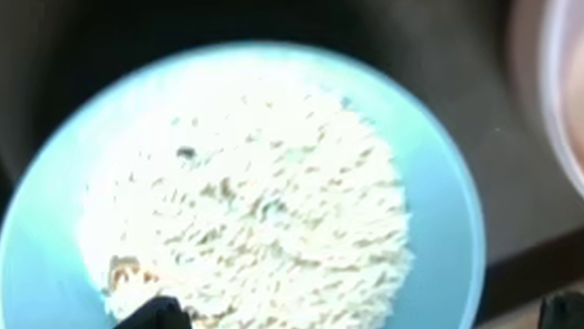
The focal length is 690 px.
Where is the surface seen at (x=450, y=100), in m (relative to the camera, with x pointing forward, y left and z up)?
(0.218, -0.052, 0.021)

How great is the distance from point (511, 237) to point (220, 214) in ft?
0.331

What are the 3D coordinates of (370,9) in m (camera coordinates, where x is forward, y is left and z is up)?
(0.206, -0.024, 0.048)

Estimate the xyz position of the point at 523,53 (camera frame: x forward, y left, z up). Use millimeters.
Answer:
(189, -67, 32)

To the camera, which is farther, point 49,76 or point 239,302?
point 239,302

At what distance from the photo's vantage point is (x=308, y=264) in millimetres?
218

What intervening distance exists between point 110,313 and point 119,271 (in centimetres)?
1.4

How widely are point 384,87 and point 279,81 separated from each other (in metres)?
0.035

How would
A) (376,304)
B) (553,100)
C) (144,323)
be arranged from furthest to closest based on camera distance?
(376,304) → (553,100) → (144,323)

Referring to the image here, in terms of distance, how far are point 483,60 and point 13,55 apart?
0.461 feet

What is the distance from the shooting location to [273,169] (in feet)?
0.701

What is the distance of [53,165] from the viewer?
0.170 metres

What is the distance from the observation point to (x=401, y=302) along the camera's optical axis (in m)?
0.209

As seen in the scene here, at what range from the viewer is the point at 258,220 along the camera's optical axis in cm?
21.7

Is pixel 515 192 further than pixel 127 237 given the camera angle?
Yes

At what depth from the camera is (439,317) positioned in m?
0.194

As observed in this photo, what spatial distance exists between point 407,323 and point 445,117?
6.6 centimetres

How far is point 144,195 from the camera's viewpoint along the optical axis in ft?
0.687

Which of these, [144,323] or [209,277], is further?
[209,277]

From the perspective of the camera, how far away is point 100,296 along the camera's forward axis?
212 mm

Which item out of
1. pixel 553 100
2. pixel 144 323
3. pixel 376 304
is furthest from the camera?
pixel 376 304

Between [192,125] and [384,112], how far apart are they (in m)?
0.057

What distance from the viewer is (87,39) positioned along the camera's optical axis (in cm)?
19.7
